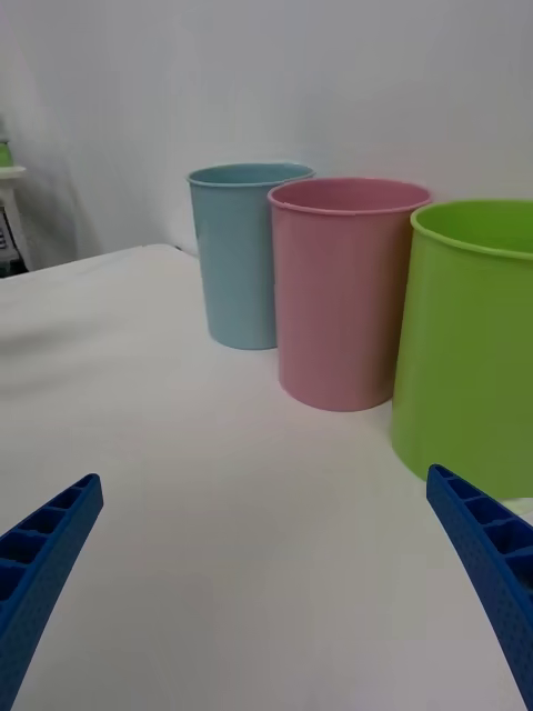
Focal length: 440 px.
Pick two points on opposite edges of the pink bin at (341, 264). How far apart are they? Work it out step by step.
Real size ≈ 26.8 cm
Edges: (349, 178), (349, 410)
Apparent size = 410 − 178 = 232 px
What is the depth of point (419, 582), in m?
0.32
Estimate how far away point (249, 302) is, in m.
0.57
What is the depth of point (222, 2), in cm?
62.8
